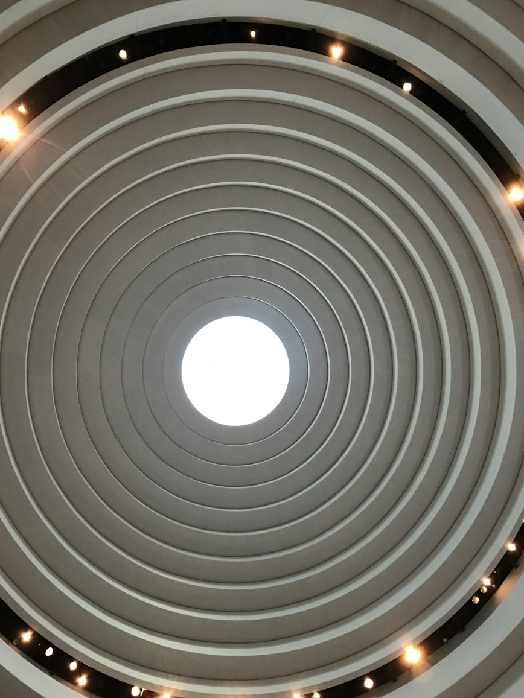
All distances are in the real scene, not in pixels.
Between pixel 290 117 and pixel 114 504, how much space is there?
1213cm

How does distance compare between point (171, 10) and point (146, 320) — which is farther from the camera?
point (146, 320)

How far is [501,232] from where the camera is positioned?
1259cm

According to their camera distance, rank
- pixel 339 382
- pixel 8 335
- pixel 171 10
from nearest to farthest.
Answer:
1. pixel 171 10
2. pixel 8 335
3. pixel 339 382

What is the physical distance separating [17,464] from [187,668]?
728 centimetres

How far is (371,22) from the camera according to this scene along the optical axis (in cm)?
1091

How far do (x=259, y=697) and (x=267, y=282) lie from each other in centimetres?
1165

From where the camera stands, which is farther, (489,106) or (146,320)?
(146,320)

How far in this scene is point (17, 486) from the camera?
1272 centimetres

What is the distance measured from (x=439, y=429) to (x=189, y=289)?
8530 mm

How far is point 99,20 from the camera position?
1028 centimetres

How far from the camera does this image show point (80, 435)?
14037 millimetres

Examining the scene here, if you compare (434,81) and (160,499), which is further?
(160,499)

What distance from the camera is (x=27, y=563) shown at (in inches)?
484

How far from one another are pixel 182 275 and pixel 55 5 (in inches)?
272

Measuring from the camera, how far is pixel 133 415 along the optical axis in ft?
48.8

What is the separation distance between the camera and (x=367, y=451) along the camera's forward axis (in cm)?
1504

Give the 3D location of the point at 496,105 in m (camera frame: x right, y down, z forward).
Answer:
(5.33, -5.52, 11.18)

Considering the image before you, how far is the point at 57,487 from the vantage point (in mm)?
13385

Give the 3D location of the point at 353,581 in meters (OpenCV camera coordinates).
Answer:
(2.73, 6.95, 14.17)

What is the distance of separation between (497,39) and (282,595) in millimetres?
15086

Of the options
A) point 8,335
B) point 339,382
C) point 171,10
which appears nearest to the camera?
point 171,10

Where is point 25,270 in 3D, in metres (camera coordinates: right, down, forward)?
(-6.33, -2.09, 12.77)
